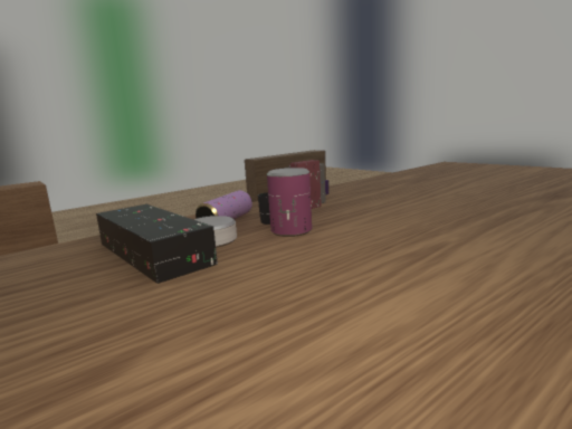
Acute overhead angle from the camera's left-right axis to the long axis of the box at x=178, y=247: 50°
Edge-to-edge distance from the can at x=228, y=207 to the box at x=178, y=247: 2.7 in
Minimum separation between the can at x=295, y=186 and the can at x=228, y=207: 3.8 in
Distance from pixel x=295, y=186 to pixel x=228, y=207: 6.8 in
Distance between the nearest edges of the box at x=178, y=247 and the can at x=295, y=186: 5.5 in
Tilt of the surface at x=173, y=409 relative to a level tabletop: 0°
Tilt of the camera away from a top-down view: 76°
